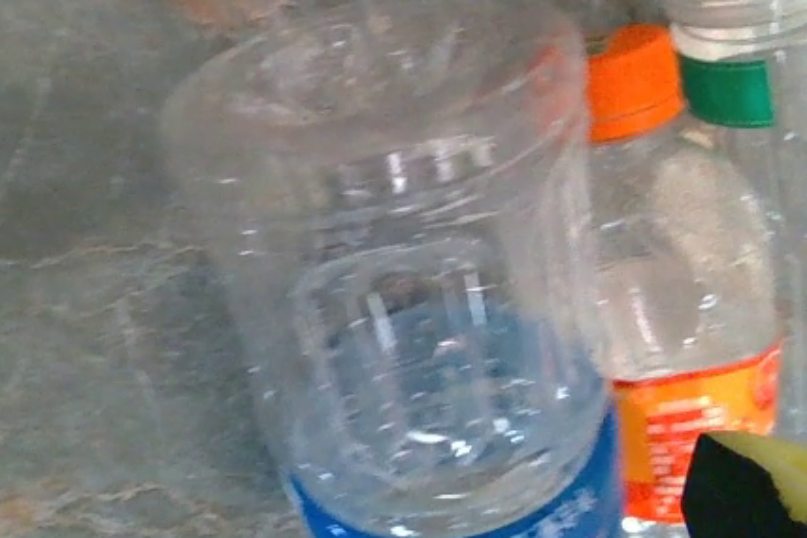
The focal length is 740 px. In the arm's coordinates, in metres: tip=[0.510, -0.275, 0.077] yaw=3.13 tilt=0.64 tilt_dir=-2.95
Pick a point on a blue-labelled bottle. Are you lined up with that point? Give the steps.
Blue-labelled bottle: pixel (378, 163)
Spot straight below the gripper: (138, 309)
Offset right in the image ≈ 0.015 m
Offset up in the image ≈ 0.036 m
Image right, in the arm's axes = (cos(yaw), sin(yaw)) = (cos(3.13), sin(3.13)) = (-1.000, 0.012)
Image up, in the arm's axes = (-sin(yaw), cos(yaw)) = (-0.012, -1.000)
Move = offset right × image right + offset up × image up = 0.015 × (-1.000, 0.012) + 0.036 × (-0.012, -1.000) = (-0.015, -0.036) m
New position = tip + move = (0.510, -0.275) + (-0.015, -0.036) = (0.495, -0.311) m
Distance to move = √((-0.015)² + (-0.036)²) = 0.039 m
Lined up (within 0.02 m)? 0.039 ≥ 0.02, so no
